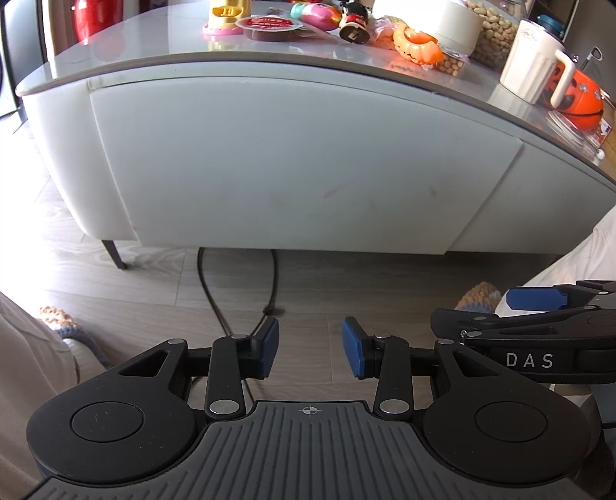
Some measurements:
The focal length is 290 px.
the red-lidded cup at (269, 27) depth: 183 mm
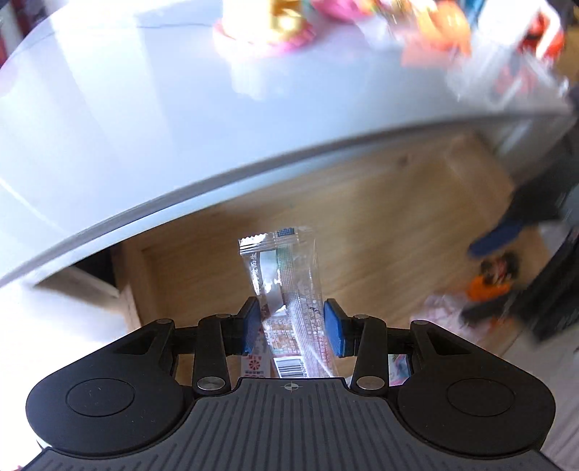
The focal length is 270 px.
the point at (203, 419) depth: 46 mm
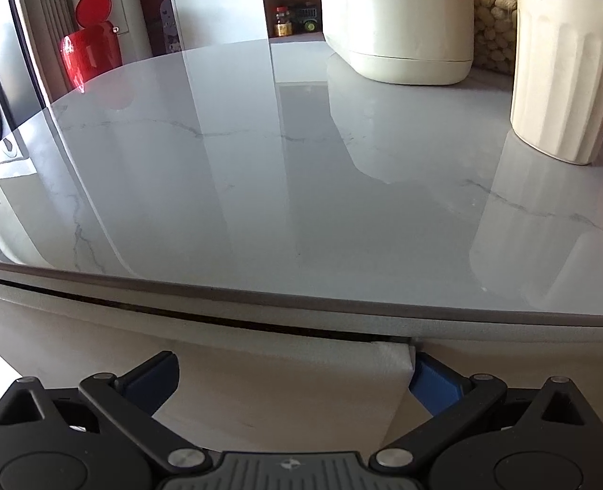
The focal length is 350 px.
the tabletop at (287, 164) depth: 184 mm
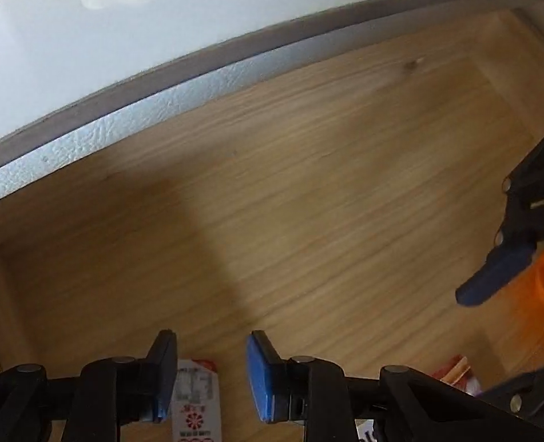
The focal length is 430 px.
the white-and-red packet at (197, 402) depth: 186 mm
